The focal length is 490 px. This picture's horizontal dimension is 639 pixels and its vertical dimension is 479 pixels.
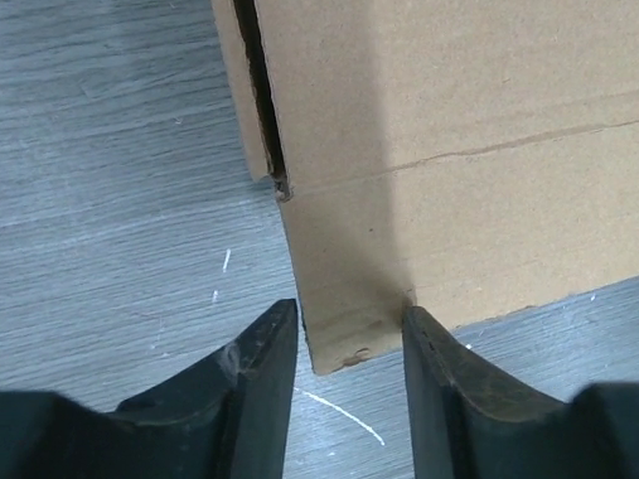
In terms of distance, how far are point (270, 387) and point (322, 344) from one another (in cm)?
4.2

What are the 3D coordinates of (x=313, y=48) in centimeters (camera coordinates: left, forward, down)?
(0.1, 11.8, -4.5)

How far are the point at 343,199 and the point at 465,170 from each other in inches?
1.42

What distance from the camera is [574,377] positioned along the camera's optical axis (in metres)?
0.290

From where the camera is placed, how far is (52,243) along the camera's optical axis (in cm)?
18.5

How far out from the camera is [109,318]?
203mm

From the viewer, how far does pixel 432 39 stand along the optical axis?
0.407 feet

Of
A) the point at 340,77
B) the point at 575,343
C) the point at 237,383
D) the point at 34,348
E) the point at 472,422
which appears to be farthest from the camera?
the point at 575,343

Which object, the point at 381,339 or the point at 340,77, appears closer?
the point at 340,77

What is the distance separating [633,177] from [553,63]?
0.161ft

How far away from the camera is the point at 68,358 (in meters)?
0.206

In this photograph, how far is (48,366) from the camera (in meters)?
0.206

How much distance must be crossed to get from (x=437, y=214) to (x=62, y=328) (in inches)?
6.08

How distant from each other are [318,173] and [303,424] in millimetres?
169

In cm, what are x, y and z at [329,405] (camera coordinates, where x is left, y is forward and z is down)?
(-0.5, 25.2, 8.5)

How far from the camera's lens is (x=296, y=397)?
0.244 m

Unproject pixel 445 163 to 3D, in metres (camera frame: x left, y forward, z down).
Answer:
(-0.035, 0.134, -0.021)

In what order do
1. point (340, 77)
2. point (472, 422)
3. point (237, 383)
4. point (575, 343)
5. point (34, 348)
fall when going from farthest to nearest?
point (575, 343) > point (34, 348) > point (340, 77) > point (237, 383) > point (472, 422)

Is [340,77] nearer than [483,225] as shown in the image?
Yes

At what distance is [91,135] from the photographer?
0.565ft

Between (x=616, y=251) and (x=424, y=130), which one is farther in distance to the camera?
(x=616, y=251)

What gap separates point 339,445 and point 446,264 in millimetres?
165

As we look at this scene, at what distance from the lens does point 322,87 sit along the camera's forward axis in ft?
0.398
